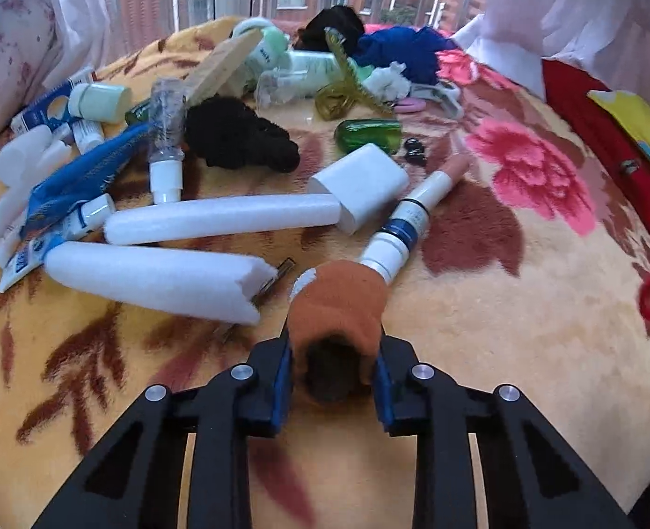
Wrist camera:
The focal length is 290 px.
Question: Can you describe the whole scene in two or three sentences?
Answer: A black gripper with blue-lined tips reaches in from the bottom of the view, with a rolled piece of orange-brown material between its jaws. Beyond it, a jumble of bottles, tubes, white foam-like pieces and bunched dark cloth lies on a yellowish blanket with pink and brown floral patterns. Sheer white curtains hang near the window at the back.

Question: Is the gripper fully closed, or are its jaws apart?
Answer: Its jaws are apart

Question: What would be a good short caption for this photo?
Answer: Gripper at a cluttered floral blanket

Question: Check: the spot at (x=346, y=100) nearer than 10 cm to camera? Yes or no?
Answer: No

